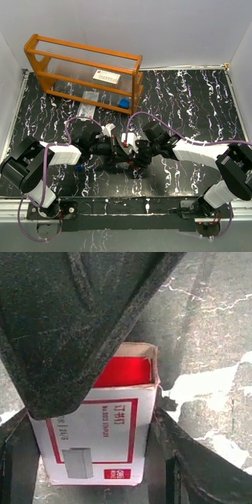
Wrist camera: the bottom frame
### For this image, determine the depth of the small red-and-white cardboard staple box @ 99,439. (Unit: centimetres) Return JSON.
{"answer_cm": 13.5}

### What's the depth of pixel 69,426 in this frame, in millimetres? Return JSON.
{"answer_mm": 130}

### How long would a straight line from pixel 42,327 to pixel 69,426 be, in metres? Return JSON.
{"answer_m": 0.046}

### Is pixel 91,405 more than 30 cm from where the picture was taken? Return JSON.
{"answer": false}

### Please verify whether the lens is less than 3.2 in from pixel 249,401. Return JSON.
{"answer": false}

